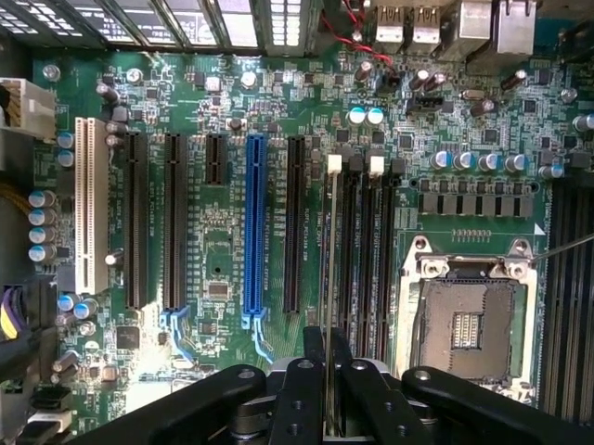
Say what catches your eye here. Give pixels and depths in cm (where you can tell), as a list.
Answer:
- ram [330,279]
- CPU socket [470,324]: 19.8 cm

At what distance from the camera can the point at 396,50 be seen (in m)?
0.185

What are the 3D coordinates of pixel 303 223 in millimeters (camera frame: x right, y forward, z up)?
(3, 193, 1)

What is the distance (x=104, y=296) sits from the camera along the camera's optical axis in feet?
0.633

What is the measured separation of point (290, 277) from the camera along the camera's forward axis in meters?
0.191

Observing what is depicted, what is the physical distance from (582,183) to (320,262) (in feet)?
0.467

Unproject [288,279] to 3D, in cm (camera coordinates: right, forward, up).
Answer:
(-0.4, 19.0, -2.8)

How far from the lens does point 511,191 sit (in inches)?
7.72

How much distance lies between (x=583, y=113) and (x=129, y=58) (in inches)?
9.57

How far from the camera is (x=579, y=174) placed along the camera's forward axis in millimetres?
189

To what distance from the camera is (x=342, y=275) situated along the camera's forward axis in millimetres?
194

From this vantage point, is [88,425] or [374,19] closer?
[374,19]

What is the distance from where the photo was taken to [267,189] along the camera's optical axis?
19.3cm

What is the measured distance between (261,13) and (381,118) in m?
0.075

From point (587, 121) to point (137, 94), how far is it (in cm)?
23.5

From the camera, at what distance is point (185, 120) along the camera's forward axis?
0.189 meters
